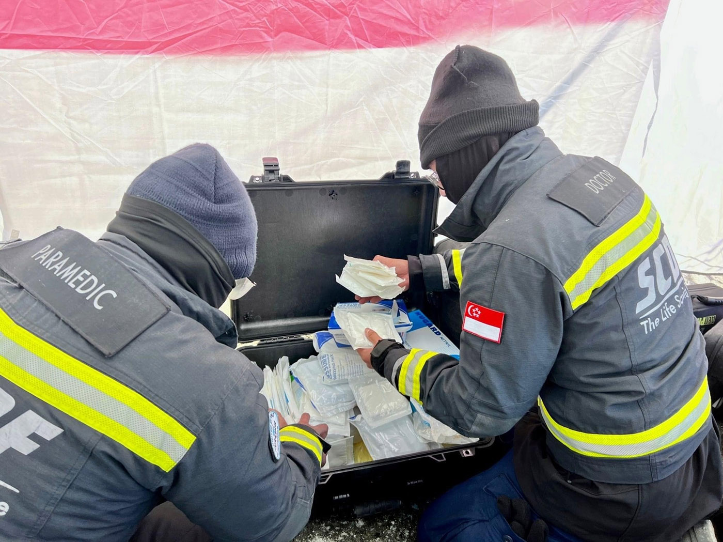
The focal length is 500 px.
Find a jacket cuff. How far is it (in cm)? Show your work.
Position in the image: (305, 439)
Endpoints: (281, 428), (327, 451)
Size in pixels = √((327 − 281)² + (451 − 428)²) = 51 px
Real size ≈ 10.5 cm
Depth = focal length × real size ÷ size in pixels = 500 × 10.5 ÷ 51 = 102.9 cm
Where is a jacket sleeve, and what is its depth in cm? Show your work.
Position in the image: (484, 360)
Endpoints: (437, 418), (544, 267)
Size in pixels = √((544 − 437)² + (418 − 267)²) = 185 px
Real size ≈ 33.9 cm
Depth = focal length × real size ÷ size in pixels = 500 × 33.9 ÷ 185 = 91.6 cm
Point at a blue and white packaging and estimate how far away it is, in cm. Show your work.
Position in the image: (372, 307)
Endpoints: (329, 324), (407, 312)
Size in pixels = √((407 − 329)² + (324 − 312)²) = 79 px
Real size ≈ 22.5 cm
Depth = focal length × real size ÷ size in pixels = 500 × 22.5 ÷ 79 = 142.4 cm
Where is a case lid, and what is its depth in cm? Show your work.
Position in the image: (324, 244)
Endpoints: (231, 312), (425, 177)
Size in pixels = √((425 − 231)² + (312 − 177)²) = 236 px
Real size ≈ 68.6 cm
Depth = focal length × real size ÷ size in pixels = 500 × 68.6 ÷ 236 = 145.3 cm
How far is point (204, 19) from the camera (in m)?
1.47
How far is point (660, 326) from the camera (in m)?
0.94
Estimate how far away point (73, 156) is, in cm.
156.5
